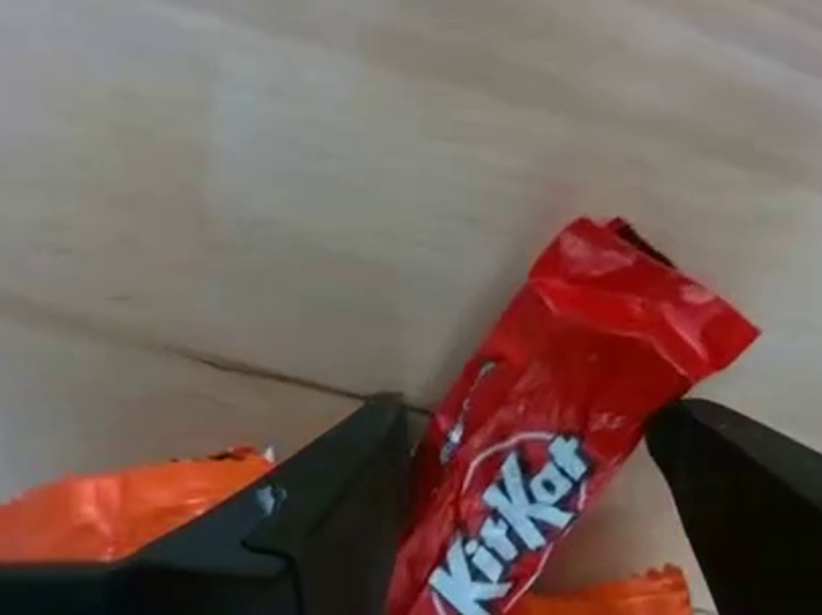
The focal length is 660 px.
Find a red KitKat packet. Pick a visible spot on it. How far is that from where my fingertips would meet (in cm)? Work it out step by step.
Where the fingertips would meet: at (555, 426), depth ≈ 10.9 cm
Red KitKat packet: at (544, 459), depth ≈ 9.6 cm
Ahead = object depth - fingertip depth = 9.6 - 10.9 = -1.3 cm
Right of the fingertips ≈ -0.3 cm
Down from the fingertips ≈ 0.3 cm
Straight-line distance = sqrt(ahead^2 + right^2 + down^2) = sqrt((-1.3)^2 + (-0.3)^2 + 0.3^2) = 1.4 cm
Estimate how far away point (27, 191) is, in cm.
8.9
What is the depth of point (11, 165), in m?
0.09
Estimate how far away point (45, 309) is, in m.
0.10
